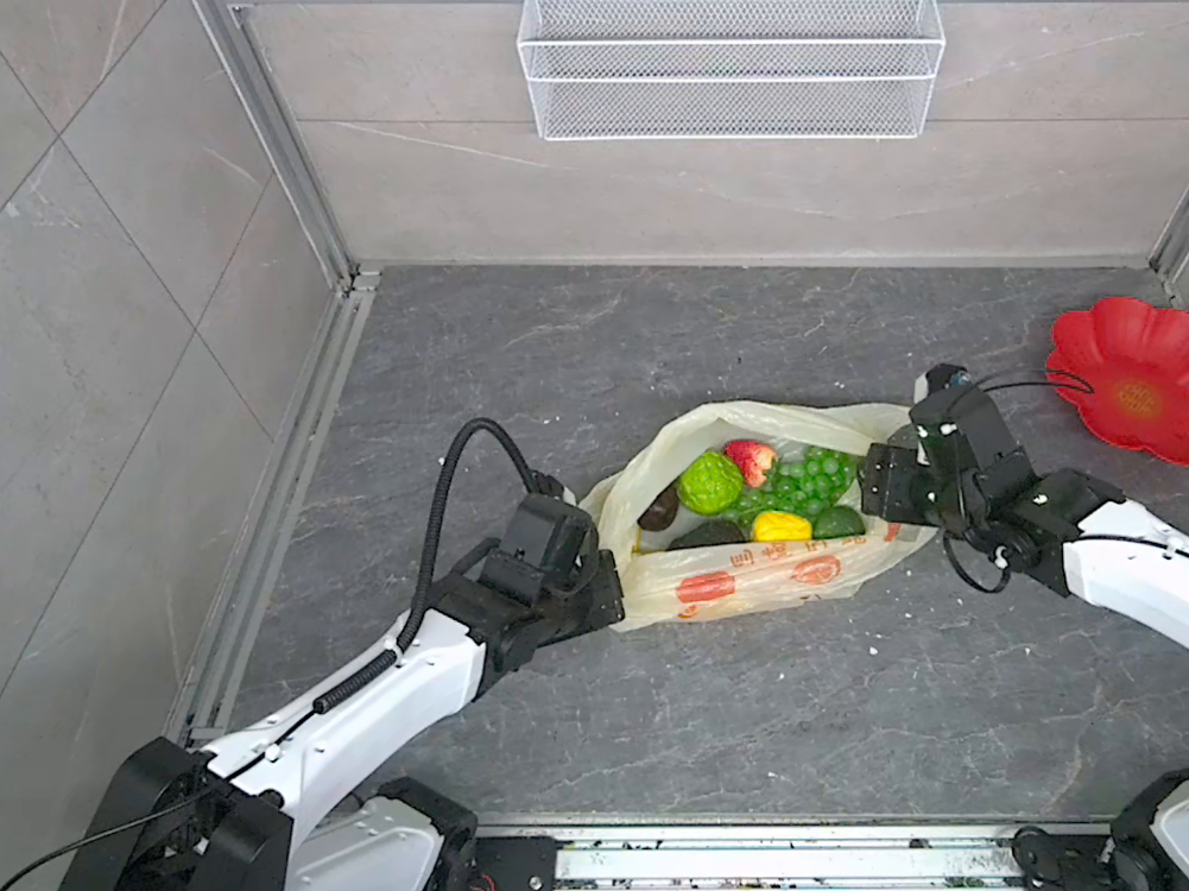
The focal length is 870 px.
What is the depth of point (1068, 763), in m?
0.819
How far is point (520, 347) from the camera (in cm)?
114.9
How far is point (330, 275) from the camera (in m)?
1.244
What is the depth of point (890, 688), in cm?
86.2
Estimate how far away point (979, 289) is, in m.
1.214
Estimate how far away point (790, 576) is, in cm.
86.1
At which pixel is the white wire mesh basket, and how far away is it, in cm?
(626, 71), 90.1 cm
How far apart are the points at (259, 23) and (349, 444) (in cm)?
49.7
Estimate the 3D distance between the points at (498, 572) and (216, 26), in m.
0.698
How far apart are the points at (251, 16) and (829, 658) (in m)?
0.945
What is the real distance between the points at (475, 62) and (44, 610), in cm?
69.0
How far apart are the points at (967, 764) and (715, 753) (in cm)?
23.7
